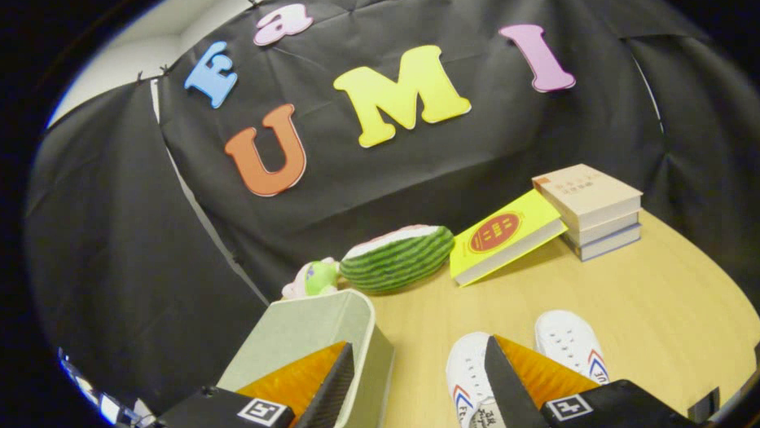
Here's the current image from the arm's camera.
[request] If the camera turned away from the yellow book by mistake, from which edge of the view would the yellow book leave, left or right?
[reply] Right.
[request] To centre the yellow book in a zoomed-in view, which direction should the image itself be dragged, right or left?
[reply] Left.
